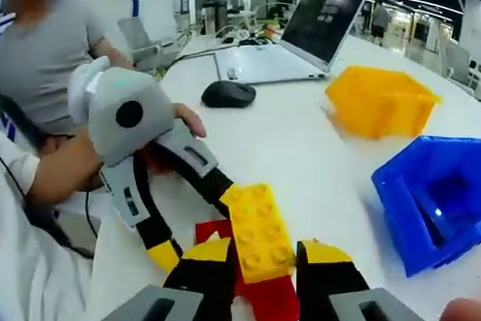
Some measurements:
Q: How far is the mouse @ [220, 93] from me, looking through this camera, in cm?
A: 33.9cm
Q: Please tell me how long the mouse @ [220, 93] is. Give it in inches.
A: 3.6in
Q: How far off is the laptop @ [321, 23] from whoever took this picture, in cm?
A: 48.2cm
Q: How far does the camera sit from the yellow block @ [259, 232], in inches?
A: 4.5in
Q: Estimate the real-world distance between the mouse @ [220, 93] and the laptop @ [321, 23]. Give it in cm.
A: 36.2cm
